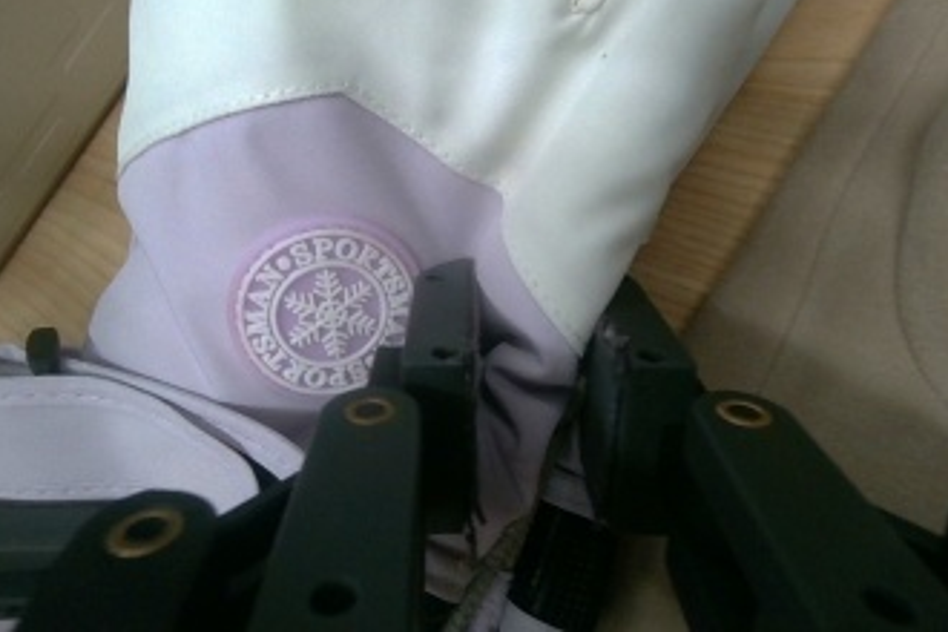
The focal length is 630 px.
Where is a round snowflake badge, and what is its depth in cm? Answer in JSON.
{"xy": [326, 285], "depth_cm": 9.2}
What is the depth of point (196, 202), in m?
0.089
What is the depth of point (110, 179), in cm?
21.6
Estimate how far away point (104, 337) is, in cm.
9.9
